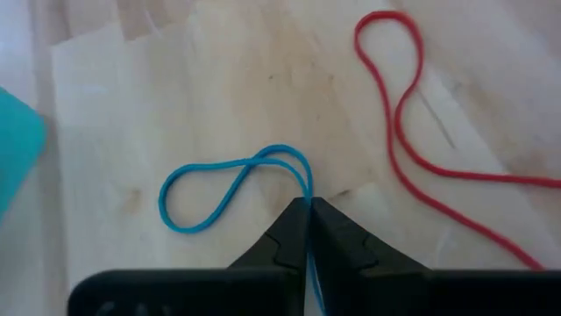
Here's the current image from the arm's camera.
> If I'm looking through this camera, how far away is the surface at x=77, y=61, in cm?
14.9 centimeters
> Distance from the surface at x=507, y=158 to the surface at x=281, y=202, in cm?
8.6 centimeters
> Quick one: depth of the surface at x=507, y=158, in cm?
10.5 centimeters
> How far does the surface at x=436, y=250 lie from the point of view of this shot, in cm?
9.8 centimeters
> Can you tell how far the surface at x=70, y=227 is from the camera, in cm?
11.9 centimeters
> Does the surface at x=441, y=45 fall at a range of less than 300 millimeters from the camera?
yep
